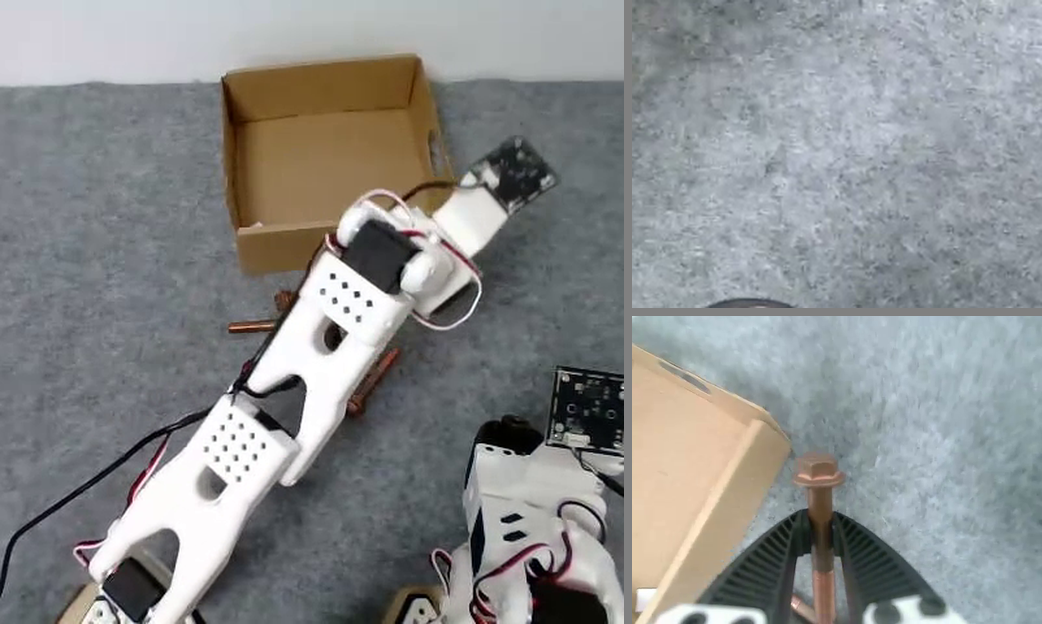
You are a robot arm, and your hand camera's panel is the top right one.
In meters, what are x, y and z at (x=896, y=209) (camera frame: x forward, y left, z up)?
(0.258, -0.021, -0.020)

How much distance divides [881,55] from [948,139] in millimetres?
44

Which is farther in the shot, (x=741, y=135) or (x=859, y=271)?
(x=741, y=135)

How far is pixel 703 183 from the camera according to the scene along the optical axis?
0.843 ft

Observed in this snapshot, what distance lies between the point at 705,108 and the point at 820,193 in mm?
56

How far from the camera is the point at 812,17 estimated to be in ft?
0.970

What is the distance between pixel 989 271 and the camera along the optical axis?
9.81 inches

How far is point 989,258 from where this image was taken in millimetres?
251

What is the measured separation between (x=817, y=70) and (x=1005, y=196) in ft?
0.284

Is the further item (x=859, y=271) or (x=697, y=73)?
(x=697, y=73)

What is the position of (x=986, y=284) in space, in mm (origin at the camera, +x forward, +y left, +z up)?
(246, -52, -45)

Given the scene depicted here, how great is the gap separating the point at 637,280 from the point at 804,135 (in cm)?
8.2

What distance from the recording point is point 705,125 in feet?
0.881

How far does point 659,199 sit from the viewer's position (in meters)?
0.253

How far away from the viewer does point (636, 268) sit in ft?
0.786

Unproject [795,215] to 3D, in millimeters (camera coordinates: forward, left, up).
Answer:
(254, 15, -22)

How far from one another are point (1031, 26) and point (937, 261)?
0.111 metres

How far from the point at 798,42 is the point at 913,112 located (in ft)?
0.179

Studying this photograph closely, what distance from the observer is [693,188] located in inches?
10.06

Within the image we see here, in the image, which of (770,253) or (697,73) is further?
(697,73)

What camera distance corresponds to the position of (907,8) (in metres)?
0.301
